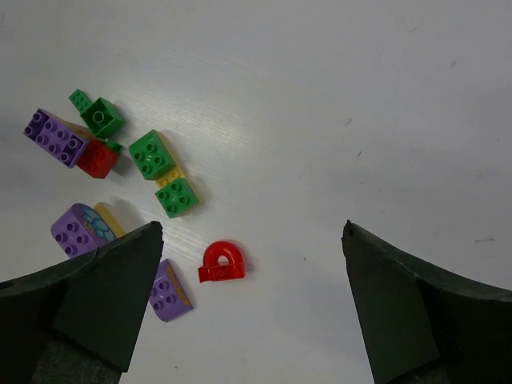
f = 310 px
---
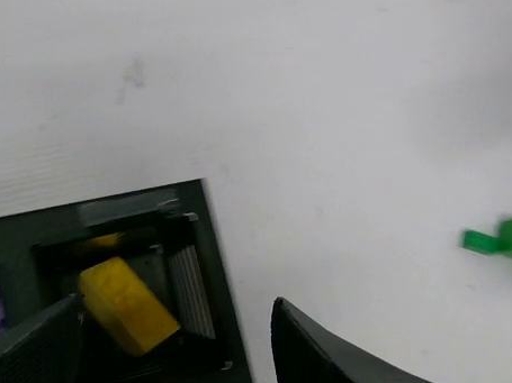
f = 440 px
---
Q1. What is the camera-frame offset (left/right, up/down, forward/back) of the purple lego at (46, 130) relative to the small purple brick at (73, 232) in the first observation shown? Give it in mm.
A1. 29 millimetres left, then 101 millimetres up, then 3 millimetres forward

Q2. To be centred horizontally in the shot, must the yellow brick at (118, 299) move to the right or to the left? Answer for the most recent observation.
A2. right

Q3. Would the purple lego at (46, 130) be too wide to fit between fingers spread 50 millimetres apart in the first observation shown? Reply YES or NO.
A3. NO

